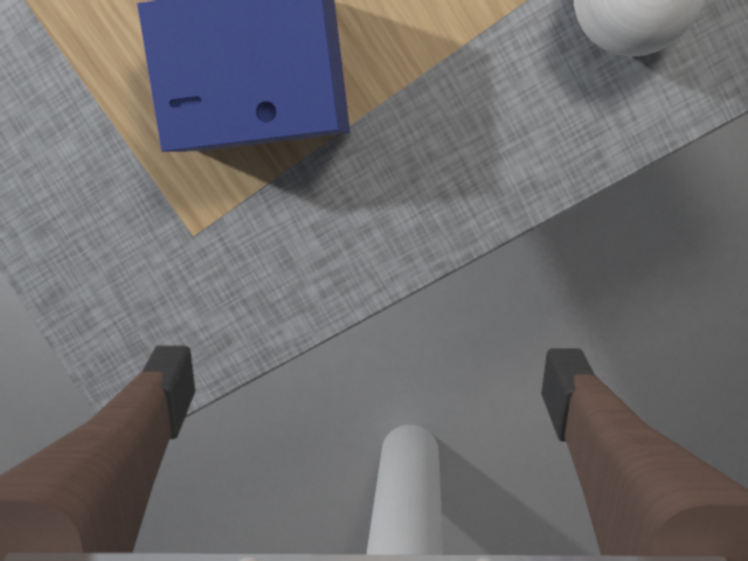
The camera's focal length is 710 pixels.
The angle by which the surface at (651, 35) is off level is 53°.
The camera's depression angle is 79°.
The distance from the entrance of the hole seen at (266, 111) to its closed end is 7 millimeters.
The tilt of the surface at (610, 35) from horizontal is 66°.
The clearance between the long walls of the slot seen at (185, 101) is 5 millimeters.
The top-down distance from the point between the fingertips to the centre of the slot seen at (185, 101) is 139 millimeters.
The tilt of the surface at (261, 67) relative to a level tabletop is 0°.
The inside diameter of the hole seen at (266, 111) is 11 millimeters.
